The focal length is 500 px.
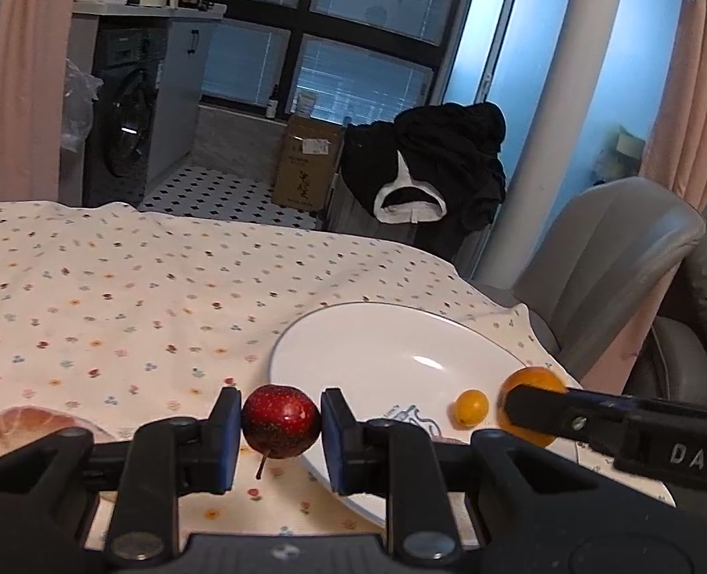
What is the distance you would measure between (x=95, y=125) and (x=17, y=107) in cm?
51.1

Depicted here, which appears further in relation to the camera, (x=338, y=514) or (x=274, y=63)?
(x=274, y=63)

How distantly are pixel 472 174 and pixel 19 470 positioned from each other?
120.9cm

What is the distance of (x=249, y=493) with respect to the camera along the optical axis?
9.45 inches

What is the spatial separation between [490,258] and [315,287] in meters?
1.008

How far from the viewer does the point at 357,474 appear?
105 mm

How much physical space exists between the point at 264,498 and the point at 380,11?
2723 mm

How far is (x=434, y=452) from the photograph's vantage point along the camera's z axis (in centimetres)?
9.3

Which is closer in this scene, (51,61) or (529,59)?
(51,61)

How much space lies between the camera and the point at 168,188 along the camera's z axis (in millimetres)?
2327

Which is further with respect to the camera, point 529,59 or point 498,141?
point 529,59

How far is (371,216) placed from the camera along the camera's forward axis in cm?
123.3

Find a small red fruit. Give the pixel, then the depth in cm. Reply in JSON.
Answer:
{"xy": [280, 419], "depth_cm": 13.4}

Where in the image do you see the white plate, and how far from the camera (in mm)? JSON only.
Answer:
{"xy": [355, 333], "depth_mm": 352}

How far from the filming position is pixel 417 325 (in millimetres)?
376

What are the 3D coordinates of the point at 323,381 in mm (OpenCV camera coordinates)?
(-19, 61, 317)

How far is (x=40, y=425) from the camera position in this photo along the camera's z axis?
8.03 inches

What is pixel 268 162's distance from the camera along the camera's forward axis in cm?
268.0

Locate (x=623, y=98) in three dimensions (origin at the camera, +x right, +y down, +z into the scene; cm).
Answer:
(74.9, -49.7, 113.7)
